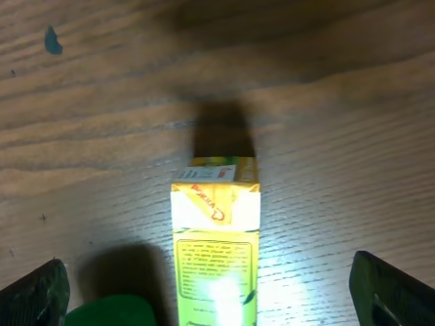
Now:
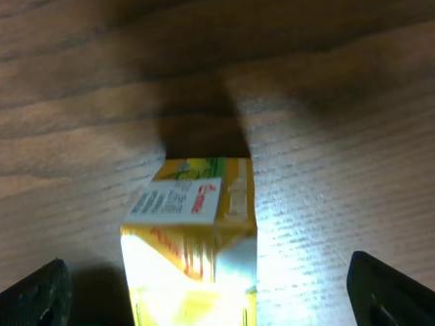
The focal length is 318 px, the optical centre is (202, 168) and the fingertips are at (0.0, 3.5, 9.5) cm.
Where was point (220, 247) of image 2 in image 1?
[236, 199]
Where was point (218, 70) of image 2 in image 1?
[234, 95]
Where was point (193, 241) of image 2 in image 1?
[218, 195]
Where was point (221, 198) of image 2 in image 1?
[236, 173]
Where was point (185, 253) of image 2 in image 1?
[213, 204]
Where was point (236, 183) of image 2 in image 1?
[246, 167]
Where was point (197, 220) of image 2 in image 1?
[222, 180]
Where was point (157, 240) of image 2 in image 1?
[195, 194]
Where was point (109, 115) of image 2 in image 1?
[155, 124]
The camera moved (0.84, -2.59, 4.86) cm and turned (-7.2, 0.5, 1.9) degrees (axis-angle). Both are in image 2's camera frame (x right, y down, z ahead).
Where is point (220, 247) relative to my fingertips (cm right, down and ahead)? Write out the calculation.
Match in image 1: (236, 199)
Lens distortion: small
Corrected for the turn = (236, 199) rotated by (7.2, -0.5, -1.9) degrees = (233, 158)
Shift in y = 158 − 247 = -89 px
Pixels from centre = 158 − 168 = -10 px
Depth = (focal length × move down − pixels from centre × move ahead) / shift = (318 × (-2.59) − (-10) × 4.86) / (-89) = (-823.62 − (-48.6)) / (-89) = -775.02 / (-89) = 8.7 cm
Right of the camera = (x − centre x) × depth / focal length = (220 − 202) × 8.7 / 318 = 0.5 cm
Down from the camera = (y − centre y) × depth / focal length = (247 − 168) × 8.7 / 318 = 2.2 cm
From the fingertips = (right, down, depth) − fingertips = (0.5, 2.2, 8.7) − (0.0, 3.5, 9.5) = (0.5, -1.3, -0.8) cm
Between the fingers? maybe
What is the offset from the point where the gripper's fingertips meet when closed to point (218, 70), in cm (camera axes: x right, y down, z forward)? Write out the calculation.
Match in image 1: (234, 95)
Lens distortion: small, but the shift is too small to rely on once the turn is undone
Depth ≈ 12.4 cm
Right of the camera = (x − centre x) × depth / focal length = (218 − 202) × 12.4 / 318 = 0.6 cm
Down from the camera = (y − centre y) × depth / focal length = (70 − 168) × 12.4 / 318 = -3.8 cm
From the fingertips = (right, down, depth) − fingertips = (0.6, -3.8, 12.4) − (0.0, 3.5, 9.5) = (0.6, -7.3, 2.9) cm
Between the fingers? no
